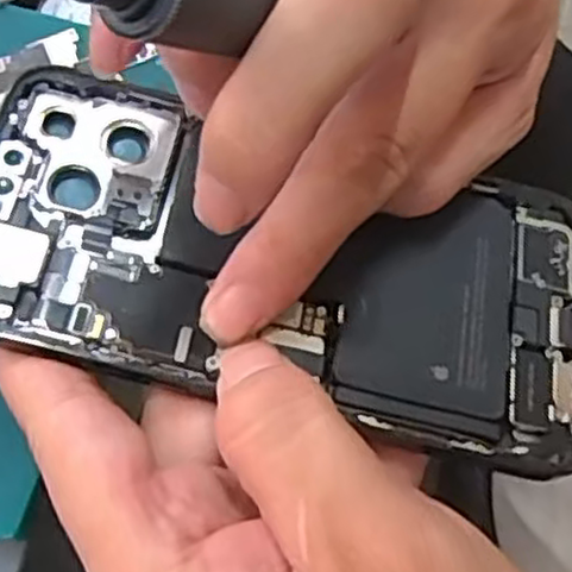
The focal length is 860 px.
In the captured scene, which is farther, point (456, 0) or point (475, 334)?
point (475, 334)

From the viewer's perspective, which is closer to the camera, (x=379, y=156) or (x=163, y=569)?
(x=163, y=569)

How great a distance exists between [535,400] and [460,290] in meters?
0.032

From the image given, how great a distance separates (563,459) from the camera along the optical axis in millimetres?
211

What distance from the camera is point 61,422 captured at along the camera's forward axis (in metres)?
0.180

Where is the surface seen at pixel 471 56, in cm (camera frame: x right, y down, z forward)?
(4.2, -5.2, 19.2)

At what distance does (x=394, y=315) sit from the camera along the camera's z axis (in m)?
0.215

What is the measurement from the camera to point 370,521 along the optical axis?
0.157 m

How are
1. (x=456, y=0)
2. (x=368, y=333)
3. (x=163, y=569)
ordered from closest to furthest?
1. (x=163, y=569)
2. (x=456, y=0)
3. (x=368, y=333)

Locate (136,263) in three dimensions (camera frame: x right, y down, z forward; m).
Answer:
(-0.037, -0.006, 0.208)

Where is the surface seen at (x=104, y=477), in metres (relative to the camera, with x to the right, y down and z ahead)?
(-0.036, 0.038, 0.171)

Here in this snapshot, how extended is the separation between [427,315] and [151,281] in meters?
0.069

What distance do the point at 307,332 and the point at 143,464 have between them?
5.5cm

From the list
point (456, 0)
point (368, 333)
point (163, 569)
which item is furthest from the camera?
point (368, 333)

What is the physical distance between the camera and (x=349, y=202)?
19.3cm

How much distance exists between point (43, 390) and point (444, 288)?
4.01 inches

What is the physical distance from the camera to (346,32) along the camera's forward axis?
14.6 centimetres

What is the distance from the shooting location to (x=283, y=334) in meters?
0.209

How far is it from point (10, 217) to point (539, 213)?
14.0 centimetres

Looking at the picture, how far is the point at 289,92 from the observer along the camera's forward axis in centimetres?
14.6

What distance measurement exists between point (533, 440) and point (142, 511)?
0.318 ft

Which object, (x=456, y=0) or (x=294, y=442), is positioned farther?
(x=456, y=0)

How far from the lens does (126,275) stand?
20.5 centimetres
